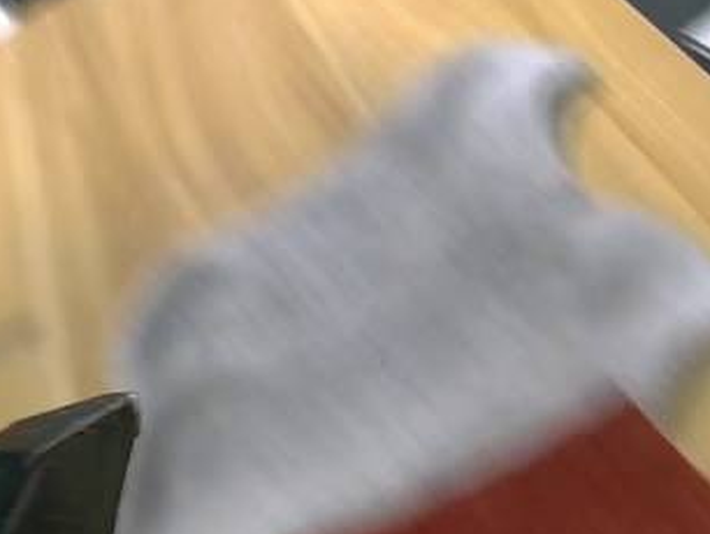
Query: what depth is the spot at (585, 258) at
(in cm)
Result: 28.2 cm.
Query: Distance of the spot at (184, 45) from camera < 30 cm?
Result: No.
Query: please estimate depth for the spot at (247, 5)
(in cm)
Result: 46.7 cm.
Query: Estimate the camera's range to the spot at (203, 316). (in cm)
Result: 32.5 cm.
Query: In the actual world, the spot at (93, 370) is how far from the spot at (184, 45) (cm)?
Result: 19.6 cm.
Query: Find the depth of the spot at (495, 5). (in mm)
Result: 383 mm.
